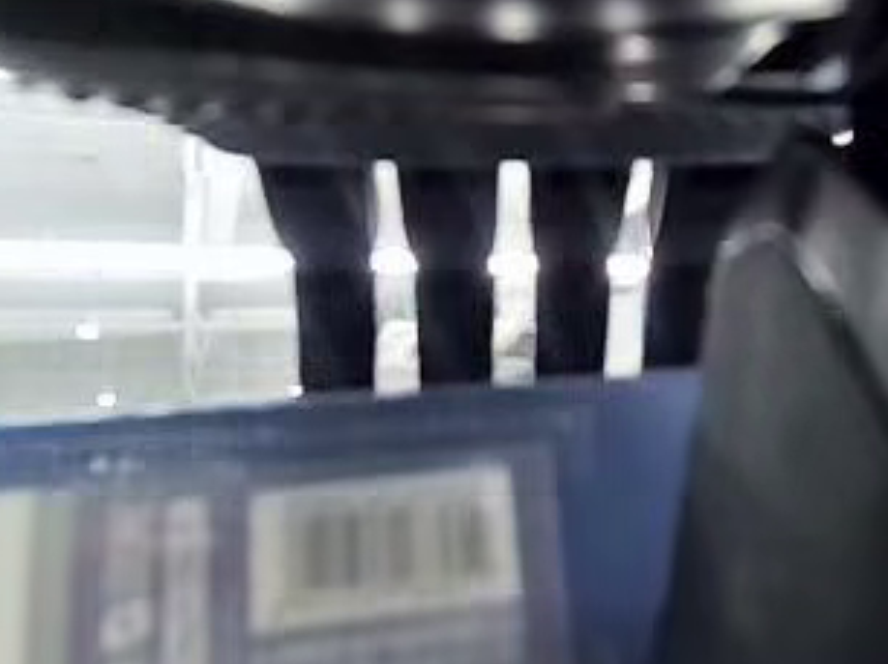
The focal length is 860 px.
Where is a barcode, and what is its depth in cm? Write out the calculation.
Position in the image: (416, 540)
Opposite edges: (255, 565), (511, 529)
Apparent size = √((511 − 255)² + (565 − 529)²) = 259 px
True size ≈ 2.3 cm
Distance from the camera = focal length × true size ÷ apparent size = 860 × 2.3 ÷ 259 = 7.6 cm
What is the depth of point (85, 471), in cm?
7.5
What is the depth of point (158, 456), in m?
0.076
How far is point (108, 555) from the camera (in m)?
0.073
